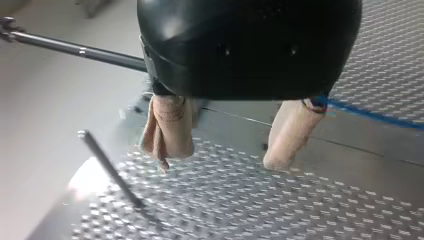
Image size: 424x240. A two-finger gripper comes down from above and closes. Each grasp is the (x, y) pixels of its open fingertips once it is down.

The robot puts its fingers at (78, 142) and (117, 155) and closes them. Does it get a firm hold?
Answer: Yes

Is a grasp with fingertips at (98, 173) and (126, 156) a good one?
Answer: No

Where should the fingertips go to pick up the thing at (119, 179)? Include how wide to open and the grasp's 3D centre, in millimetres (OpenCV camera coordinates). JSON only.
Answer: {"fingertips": [[83, 158], [110, 142]], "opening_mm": 33, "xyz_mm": [-132, 23, 339]}

